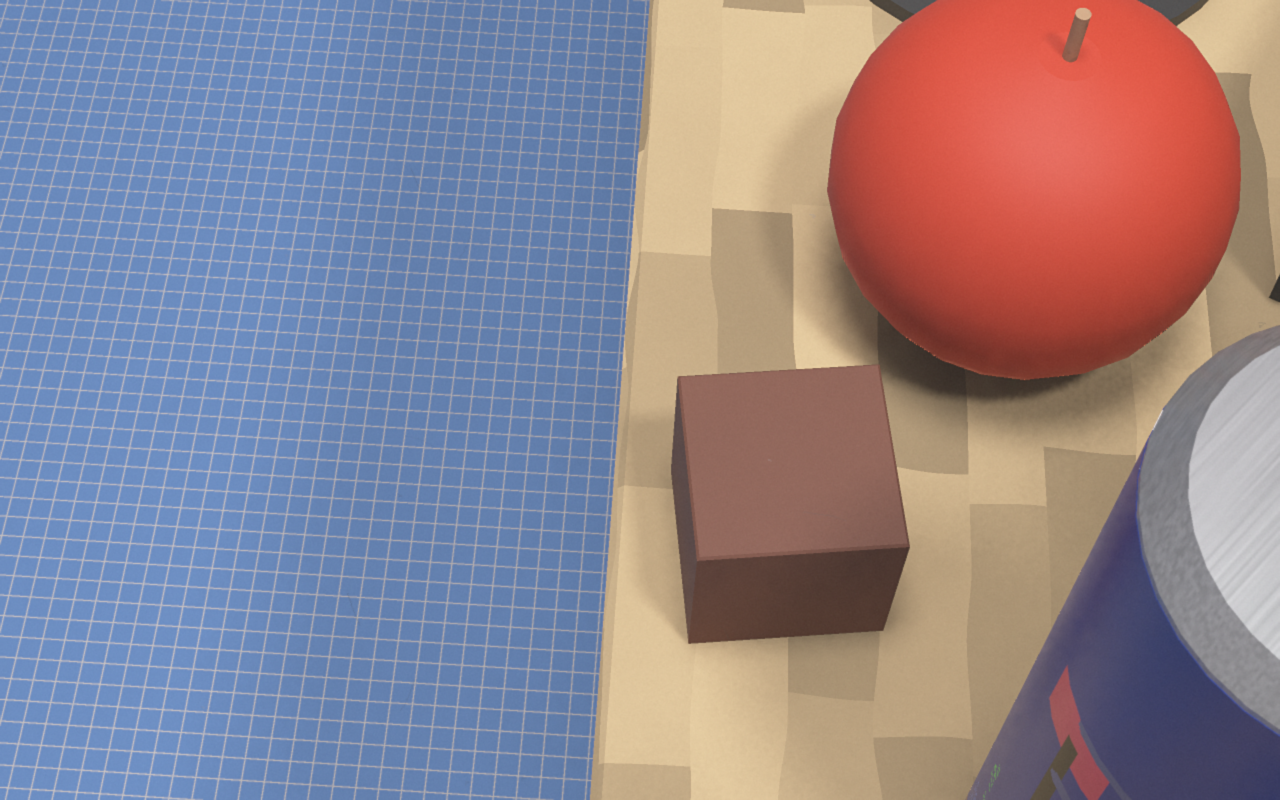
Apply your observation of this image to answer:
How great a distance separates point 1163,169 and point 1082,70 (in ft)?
0.07

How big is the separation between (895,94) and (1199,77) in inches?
1.97

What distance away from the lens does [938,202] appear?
31.3 cm

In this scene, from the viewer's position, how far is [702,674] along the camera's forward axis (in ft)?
1.07

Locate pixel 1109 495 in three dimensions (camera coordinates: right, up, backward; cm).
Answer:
(8.4, -1.7, -34.6)

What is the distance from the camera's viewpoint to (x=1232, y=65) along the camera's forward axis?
397mm

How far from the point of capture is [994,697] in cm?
32.6

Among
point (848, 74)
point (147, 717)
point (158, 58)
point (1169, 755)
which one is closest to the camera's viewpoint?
point (1169, 755)

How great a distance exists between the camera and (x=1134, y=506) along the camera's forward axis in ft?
0.66

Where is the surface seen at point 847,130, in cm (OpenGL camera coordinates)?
(3.5, 4.6, -33.1)

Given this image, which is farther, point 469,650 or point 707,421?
point 469,650

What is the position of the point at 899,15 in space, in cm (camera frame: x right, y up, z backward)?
(5.4, 8.0, -40.0)

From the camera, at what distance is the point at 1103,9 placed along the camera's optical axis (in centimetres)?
32.0

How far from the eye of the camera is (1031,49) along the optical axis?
31.3 centimetres

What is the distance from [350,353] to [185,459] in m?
0.13

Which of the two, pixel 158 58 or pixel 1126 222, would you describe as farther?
pixel 158 58

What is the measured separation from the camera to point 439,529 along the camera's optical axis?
4.190 feet

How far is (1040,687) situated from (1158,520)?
52 millimetres

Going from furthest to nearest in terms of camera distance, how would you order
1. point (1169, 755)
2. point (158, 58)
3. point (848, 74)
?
point (158, 58) > point (848, 74) > point (1169, 755)

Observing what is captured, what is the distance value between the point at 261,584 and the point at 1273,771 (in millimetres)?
1109

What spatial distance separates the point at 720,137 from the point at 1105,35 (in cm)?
9.2

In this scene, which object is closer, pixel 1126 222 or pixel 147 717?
pixel 1126 222

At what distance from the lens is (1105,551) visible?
213mm
